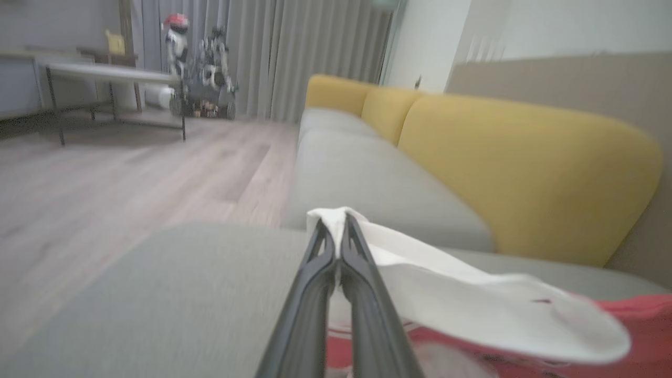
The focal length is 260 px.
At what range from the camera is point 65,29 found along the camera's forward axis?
6.421 ft

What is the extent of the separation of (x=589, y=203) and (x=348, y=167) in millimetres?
653

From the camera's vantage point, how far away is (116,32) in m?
2.49

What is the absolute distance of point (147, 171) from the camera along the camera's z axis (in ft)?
4.63

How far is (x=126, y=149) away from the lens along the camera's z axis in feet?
5.40

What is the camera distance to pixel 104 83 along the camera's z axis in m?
2.12

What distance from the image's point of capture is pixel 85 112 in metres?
2.26

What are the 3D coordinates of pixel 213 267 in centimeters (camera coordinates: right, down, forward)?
(-16.5, 9.0, 34.3)

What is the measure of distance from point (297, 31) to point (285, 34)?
161mm

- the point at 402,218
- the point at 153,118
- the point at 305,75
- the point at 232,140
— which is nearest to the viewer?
the point at 402,218

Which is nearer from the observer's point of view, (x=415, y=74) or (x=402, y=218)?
(x=402, y=218)

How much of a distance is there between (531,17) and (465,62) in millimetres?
415

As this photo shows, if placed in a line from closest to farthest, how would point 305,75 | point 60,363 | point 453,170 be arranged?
point 60,363 < point 453,170 < point 305,75

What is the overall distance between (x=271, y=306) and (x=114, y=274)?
0.21 m

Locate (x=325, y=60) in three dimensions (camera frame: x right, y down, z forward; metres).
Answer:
(-0.144, -1.901, 3.441)

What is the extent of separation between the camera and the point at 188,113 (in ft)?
9.23

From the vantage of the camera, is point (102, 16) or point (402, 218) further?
point (102, 16)

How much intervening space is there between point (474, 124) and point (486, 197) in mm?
299

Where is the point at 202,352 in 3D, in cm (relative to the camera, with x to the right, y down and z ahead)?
(-12.6, 14.3, 23.5)

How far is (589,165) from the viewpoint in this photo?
1.865ft

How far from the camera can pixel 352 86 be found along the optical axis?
8.979 ft

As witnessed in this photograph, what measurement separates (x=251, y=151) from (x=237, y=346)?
1999mm

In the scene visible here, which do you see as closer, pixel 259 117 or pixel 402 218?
pixel 402 218
